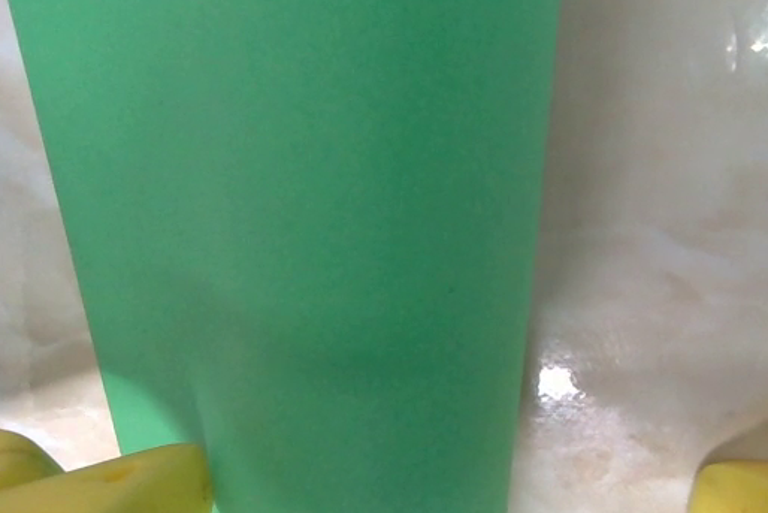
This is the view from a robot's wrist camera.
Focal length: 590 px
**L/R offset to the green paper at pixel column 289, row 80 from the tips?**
2.0 cm to the left

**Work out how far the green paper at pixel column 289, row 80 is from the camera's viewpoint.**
about 6.6 cm

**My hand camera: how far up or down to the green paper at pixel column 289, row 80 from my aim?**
6.1 cm up

